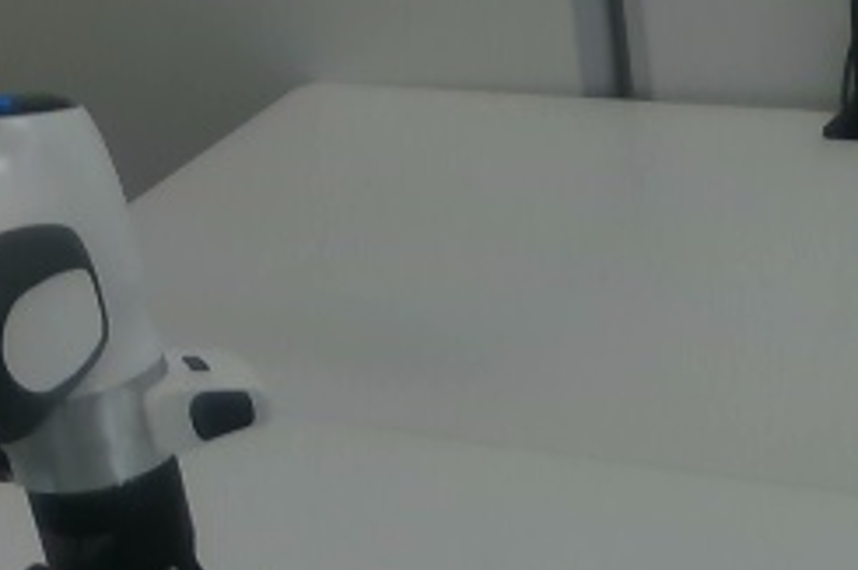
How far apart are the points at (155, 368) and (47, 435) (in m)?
0.061
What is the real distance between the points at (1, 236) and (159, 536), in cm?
18.7
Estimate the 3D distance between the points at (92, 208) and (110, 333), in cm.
6.0
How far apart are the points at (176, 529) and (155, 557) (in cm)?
1.8
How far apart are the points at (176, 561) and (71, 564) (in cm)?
5.1
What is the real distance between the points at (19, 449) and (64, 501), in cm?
3.7
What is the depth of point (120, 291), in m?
0.985
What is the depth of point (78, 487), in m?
1.020
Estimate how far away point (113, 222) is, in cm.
97.5
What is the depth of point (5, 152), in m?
0.927
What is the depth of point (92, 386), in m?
0.987
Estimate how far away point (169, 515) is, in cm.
104.3
